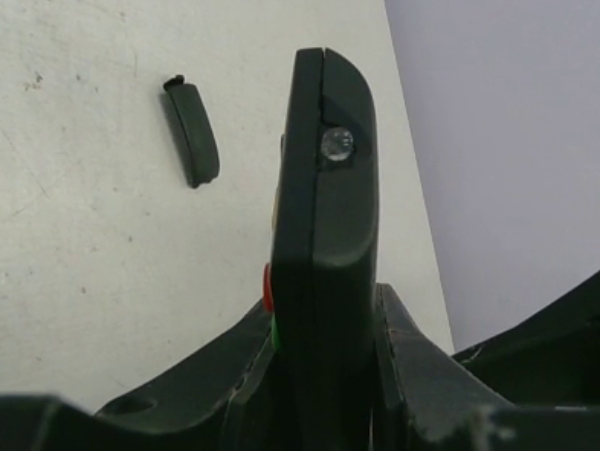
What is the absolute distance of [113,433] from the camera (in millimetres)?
34

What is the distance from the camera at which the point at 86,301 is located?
26.9 centimetres

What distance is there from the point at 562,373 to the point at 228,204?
0.239 m

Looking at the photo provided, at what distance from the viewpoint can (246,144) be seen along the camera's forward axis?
1.375 feet

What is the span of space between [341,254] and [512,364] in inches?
5.67

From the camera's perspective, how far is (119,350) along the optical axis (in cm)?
28.0

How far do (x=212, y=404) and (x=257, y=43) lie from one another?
0.422 metres

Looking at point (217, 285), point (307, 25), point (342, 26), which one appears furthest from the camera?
point (342, 26)

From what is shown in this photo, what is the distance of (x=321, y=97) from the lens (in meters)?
0.091

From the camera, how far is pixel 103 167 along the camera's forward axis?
0.295 meters

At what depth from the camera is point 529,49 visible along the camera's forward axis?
2.607ft

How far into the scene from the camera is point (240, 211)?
396 millimetres

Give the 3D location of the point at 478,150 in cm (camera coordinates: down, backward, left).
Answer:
(-10.5, -82.5, -25.1)

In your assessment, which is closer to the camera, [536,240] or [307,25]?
[307,25]

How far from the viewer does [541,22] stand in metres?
0.787

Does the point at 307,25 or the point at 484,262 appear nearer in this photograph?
the point at 307,25

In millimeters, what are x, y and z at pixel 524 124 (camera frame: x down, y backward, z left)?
(-138, -797, -308)

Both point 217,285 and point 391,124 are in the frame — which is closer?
point 217,285

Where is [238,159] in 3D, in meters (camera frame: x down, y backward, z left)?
(-0.044, -0.407, 0.040)

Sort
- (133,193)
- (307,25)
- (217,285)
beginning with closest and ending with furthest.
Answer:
1. (133,193)
2. (217,285)
3. (307,25)

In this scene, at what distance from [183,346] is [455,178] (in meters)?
0.604

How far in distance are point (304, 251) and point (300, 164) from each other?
0.015m

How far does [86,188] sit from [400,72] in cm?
67.7
